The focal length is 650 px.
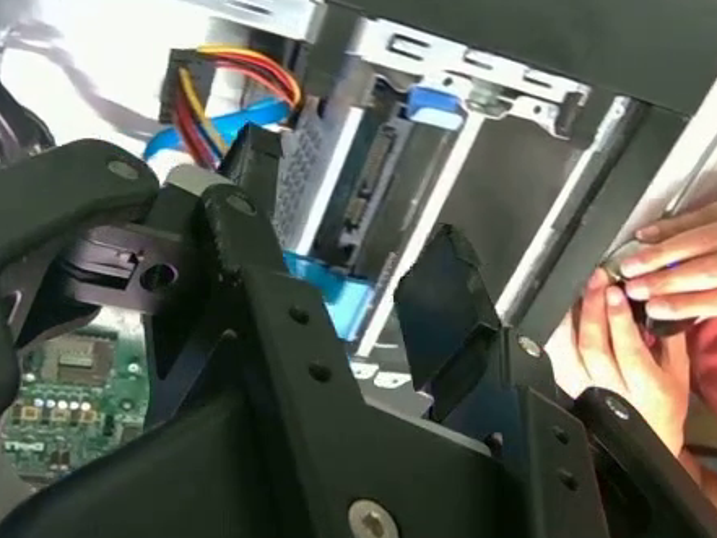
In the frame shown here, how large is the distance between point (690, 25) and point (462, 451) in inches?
6.71

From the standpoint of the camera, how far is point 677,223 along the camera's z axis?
483mm

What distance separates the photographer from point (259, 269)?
92 mm

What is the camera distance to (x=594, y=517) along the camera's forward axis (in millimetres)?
83

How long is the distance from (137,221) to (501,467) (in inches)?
2.57

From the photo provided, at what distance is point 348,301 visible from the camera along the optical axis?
24.4 cm

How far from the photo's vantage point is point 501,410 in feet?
0.34

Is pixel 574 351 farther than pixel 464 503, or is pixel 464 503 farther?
pixel 574 351

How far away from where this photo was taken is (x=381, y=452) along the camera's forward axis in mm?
73

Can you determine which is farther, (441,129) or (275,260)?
(441,129)

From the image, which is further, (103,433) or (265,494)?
(103,433)

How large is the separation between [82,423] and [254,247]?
15.03 inches

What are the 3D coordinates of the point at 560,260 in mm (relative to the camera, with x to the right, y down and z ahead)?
(73, -3, 241)

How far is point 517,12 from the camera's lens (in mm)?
181

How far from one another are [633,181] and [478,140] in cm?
10.0

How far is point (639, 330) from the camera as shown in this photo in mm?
503

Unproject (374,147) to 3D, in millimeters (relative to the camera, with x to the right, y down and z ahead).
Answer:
(5, -41, 219)

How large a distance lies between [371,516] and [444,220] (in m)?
0.28

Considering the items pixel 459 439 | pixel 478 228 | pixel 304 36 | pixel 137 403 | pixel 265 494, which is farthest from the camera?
pixel 137 403

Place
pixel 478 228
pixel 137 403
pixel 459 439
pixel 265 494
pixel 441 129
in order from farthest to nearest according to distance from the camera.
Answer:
pixel 137 403 → pixel 478 228 → pixel 441 129 → pixel 459 439 → pixel 265 494

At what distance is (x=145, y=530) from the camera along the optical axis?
5.9 cm

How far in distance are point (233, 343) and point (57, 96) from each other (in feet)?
0.95

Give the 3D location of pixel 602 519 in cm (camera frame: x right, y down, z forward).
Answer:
(3.0, 3.1, 8.4)
